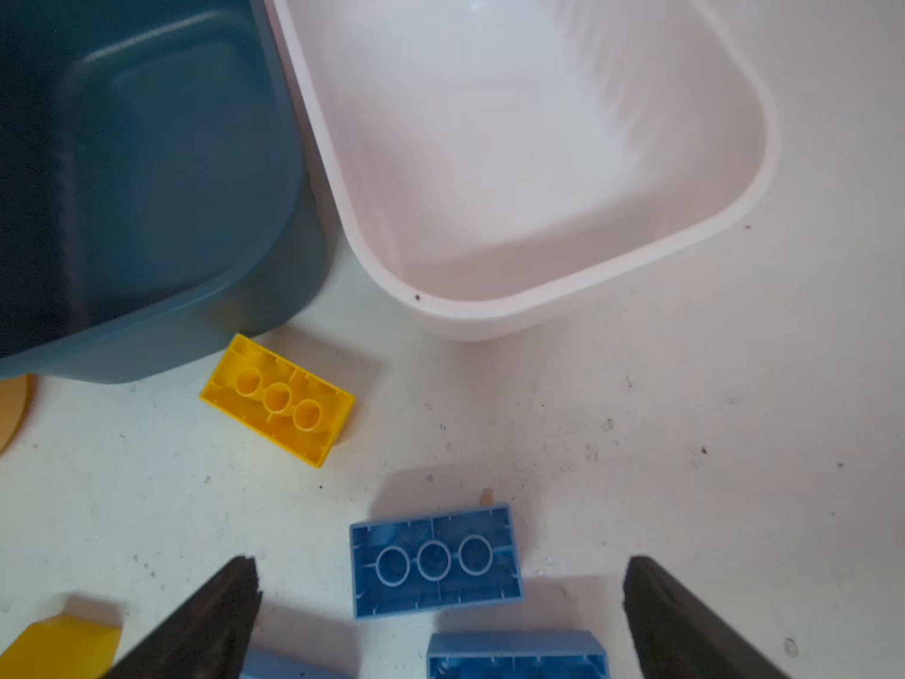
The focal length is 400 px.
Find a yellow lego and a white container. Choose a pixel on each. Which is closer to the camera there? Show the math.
Yellow lego: pixel (291, 406), depth ≈ 17.3 cm
White container: pixel (543, 141), depth ≈ 22.0 cm
Comparison: 17.3 < 22.0
Answer: yellow lego
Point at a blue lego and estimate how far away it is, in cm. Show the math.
Pixel: (437, 561)
Edge pixels: (353, 573), (516, 552)
Size in pixels = √((516 - 353)² + (573 - 552)²) = 164 px
Physical size ≈ 6.4 cm
Depth = focal length · physical size / size in pixels = 400 · 6.4 / 164 = 15.6 cm
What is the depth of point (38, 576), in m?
0.183
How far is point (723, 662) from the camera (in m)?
0.064
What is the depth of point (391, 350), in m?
0.198
